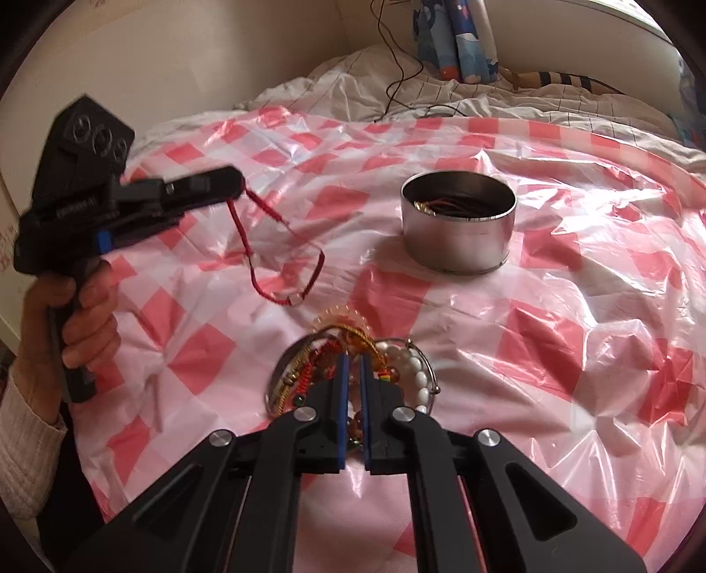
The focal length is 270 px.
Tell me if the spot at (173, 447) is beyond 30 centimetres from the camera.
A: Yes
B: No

B

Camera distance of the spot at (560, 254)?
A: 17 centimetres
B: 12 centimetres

A

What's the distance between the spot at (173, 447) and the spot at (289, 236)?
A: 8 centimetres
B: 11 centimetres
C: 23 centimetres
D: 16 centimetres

C

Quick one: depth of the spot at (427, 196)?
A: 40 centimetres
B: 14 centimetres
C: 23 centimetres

C

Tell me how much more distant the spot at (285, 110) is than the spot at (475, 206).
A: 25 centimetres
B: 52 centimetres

A

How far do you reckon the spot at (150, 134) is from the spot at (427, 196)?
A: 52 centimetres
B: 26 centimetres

A

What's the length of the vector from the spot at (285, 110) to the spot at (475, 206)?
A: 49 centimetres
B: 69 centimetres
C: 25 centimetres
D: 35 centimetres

A

